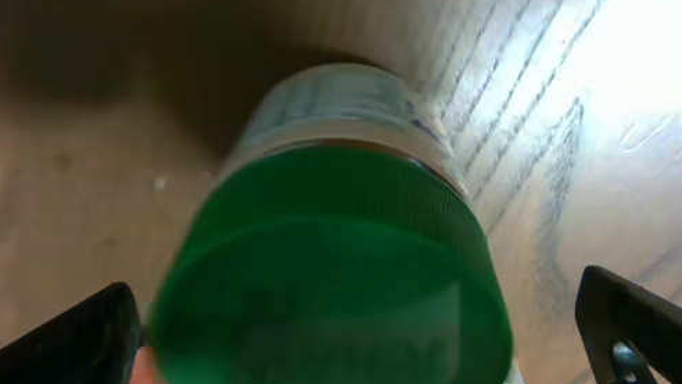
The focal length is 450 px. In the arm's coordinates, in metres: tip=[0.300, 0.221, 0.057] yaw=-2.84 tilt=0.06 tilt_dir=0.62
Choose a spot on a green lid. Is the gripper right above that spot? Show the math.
Green lid: pixel (340, 277)
Spot straight below the gripper: (347, 315)
Error right in the picture: about 0.000 m
Error up in the picture: about 0.024 m
Picture right, in the arm's axes = (cos(yaw), sin(yaw)) = (cos(-2.84), sin(-2.84)) = (-0.955, -0.297)
Picture up, in the arm's axes = (-sin(yaw), cos(yaw)) = (0.297, -0.955)
Move = error right * picture right + error up * picture up = 0.000 * (-0.955, -0.297) + 0.024 * (0.297, -0.955) = (0.007, -0.023) m
Goal = tip + move = (0.300, 0.221) + (0.007, -0.023) = (0.307, 0.198) m
Distance to move = sqrt(0.007^2 + (-0.023)^2) = 0.024 m
Lined up (within 0.02 m)? 0.024 >= 0.02, so no
